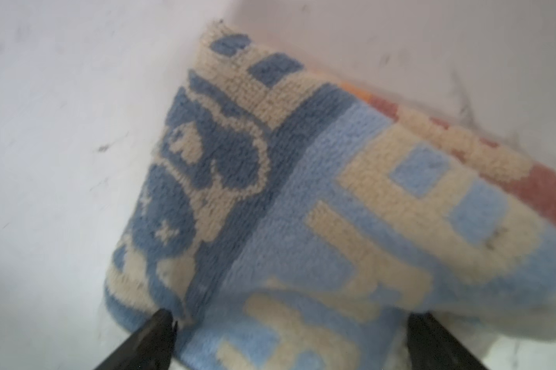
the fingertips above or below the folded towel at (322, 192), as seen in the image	below
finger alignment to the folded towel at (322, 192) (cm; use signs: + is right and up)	[0.9, 4.7]
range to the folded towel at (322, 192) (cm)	8.1
